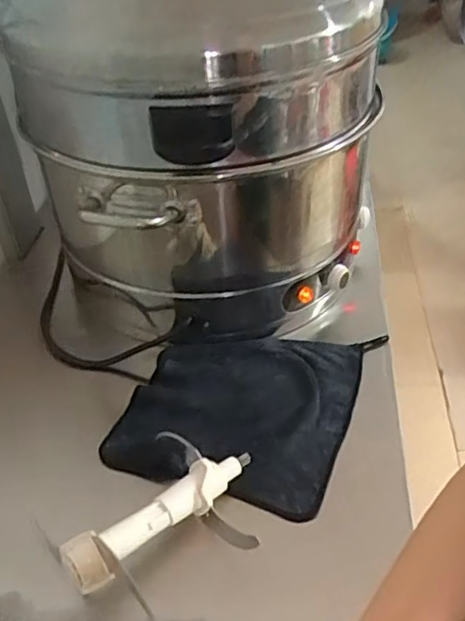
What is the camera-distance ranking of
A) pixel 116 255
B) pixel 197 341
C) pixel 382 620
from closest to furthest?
pixel 382 620, pixel 197 341, pixel 116 255

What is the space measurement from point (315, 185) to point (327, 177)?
19mm

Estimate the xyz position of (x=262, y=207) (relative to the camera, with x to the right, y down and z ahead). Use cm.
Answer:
(3.8, -13.3, 75.0)

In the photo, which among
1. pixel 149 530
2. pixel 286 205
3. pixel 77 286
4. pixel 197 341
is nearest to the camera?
pixel 149 530

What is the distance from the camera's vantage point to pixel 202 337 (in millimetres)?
836

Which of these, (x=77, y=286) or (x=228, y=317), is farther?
(x=77, y=286)

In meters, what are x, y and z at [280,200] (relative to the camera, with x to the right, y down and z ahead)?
(0.062, -0.143, 0.757)

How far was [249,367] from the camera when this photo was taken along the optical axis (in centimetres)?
81.0

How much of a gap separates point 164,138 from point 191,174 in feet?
0.188

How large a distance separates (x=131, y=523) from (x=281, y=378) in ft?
0.963

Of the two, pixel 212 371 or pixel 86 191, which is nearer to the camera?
pixel 86 191

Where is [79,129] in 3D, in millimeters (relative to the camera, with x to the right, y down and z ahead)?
(-183, -217, 699)

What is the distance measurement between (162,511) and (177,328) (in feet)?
0.949

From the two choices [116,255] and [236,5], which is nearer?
[236,5]

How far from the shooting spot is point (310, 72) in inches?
25.94

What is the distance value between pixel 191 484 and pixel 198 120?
0.396m

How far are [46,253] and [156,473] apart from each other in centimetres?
61.9

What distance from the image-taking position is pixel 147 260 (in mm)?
1102

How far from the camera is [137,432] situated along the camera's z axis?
2.399 ft

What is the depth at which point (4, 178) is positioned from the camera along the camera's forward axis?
1000mm

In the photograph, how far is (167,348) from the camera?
84.7cm

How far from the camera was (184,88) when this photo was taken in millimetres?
628

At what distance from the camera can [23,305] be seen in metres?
1.007
